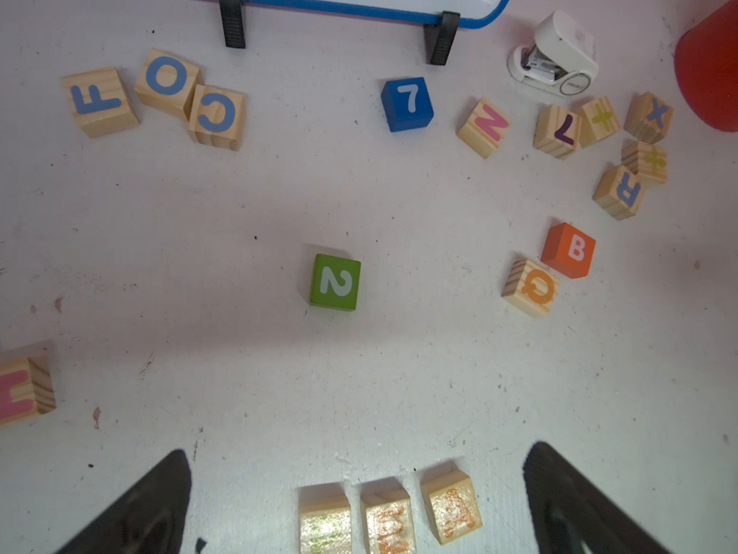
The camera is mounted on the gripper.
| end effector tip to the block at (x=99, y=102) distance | 9.0 in |
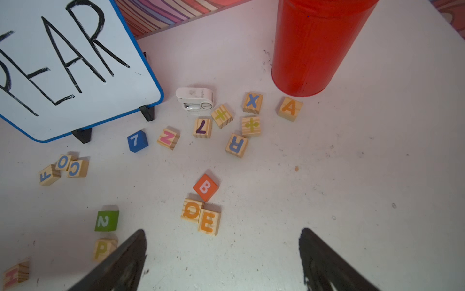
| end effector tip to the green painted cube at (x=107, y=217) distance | 10.9 in |
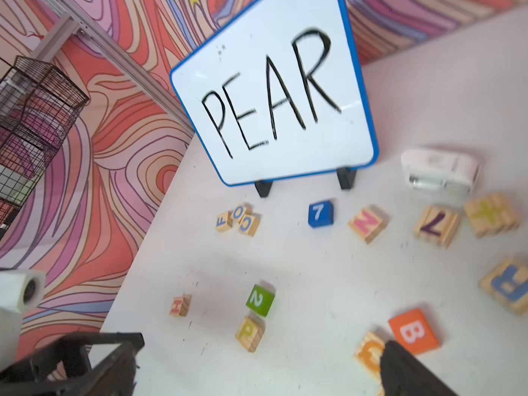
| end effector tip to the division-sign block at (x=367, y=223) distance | 9.6 in |
